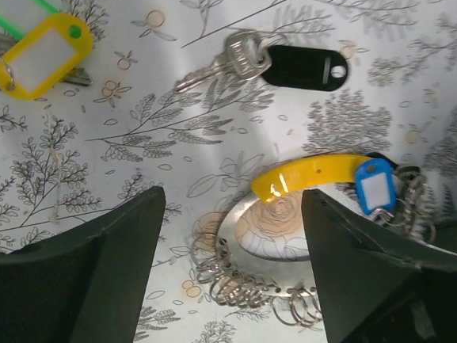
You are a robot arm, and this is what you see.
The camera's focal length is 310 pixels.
Quick check: fingertips to the green-tagged key near (16, 4), along the approach axis, how far? Give it in mm. Digits only.
60
The yellow-tagged key near (41, 56), relative to the gripper: left side or right side?
left
In the left-right direction, how far is the black-tagged key near (305, 66) from the fingers? Give it in mm.
right by 39
Looking at this frame, should the TCP go left to align with the green-tagged key near (16, 4)? Return a boolean.
true
Distance from the jaw tips to the black-tagged key near (305, 66) along the approach axis? Give it in mm. Digits only.
62
